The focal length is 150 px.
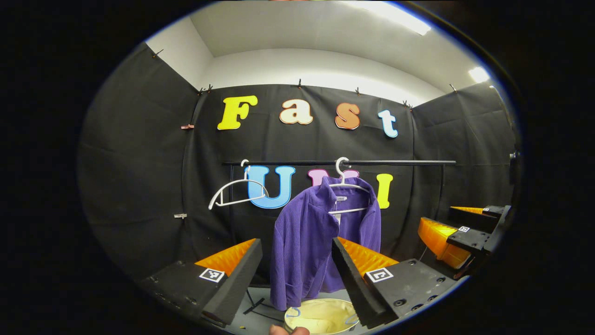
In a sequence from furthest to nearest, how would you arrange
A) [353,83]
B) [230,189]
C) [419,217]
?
[353,83], [419,217], [230,189]

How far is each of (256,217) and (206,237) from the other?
502 millimetres

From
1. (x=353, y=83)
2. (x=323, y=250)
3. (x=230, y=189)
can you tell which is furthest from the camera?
(x=353, y=83)

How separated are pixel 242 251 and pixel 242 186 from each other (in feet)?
2.859

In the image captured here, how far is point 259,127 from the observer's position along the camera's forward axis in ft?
3.188

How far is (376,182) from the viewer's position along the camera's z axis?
944mm

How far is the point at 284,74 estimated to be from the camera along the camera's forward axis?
1.040 meters

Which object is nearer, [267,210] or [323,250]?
[323,250]

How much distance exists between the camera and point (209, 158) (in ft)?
3.064

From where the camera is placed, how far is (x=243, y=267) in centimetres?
9.0

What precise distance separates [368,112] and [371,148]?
1.121 feet

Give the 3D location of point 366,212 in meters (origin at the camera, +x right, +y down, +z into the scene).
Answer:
(0.237, 0.167, 0.453)

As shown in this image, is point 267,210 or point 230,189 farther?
point 267,210

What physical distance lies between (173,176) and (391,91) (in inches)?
78.83

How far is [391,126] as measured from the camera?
98.5cm

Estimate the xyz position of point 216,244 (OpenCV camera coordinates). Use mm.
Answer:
(-625, 657, 887)

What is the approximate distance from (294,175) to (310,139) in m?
0.303

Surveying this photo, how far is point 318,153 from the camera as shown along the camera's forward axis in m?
0.989

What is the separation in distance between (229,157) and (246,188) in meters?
0.270

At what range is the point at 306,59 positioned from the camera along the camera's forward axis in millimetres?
1064

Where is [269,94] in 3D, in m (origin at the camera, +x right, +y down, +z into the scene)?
(-0.216, -0.668, 1.001)

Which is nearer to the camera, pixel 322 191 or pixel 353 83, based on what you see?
pixel 322 191

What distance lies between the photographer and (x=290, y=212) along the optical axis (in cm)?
39.8
